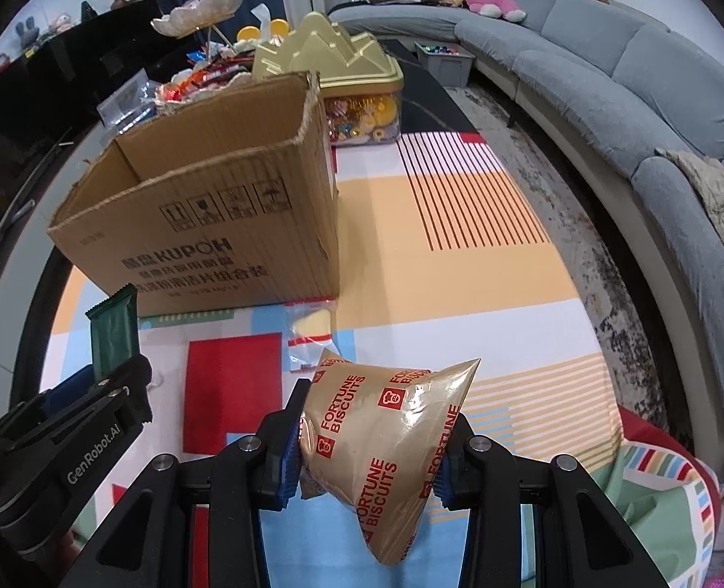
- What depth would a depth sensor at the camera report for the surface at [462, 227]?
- Roughly 11.8 in
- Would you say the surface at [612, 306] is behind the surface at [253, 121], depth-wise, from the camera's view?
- Yep
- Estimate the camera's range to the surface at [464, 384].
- Roughly 3.1 in
